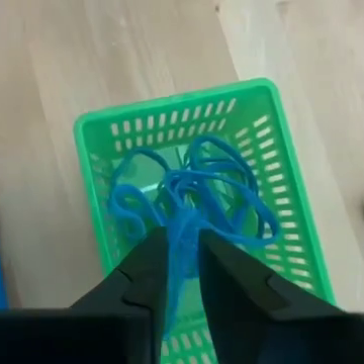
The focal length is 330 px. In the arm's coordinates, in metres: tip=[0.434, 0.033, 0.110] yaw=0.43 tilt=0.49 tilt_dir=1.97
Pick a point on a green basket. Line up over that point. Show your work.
Green basket: at (198, 192)
Going straight down, the gripper lands at: (168, 232)
Error right in the picture ≈ 0.020 m
Error up in the picture ≈ 0.026 m
Picture right, in the arm's axes = (cos(yaw), sin(yaw)) = (cos(0.43), sin(0.43)) = (0.909, 0.417)
Picture up, in the arm's axes = (-sin(yaw), cos(yaw)) = (-0.417, 0.909)
Move = error right × picture right + error up × picture up = 0.020 × (0.909, 0.417) + 0.026 × (-0.417, 0.909) = (0.007, 0.032) m
New position = tip + move = (0.434, 0.033) + (0.007, 0.032) = (0.441, 0.065) m
Length of the move = √(0.007² + 0.032²) = 0.033 m
Lined up before moving (within 0.02 m)? 0.033 ≥ 0.02, so no
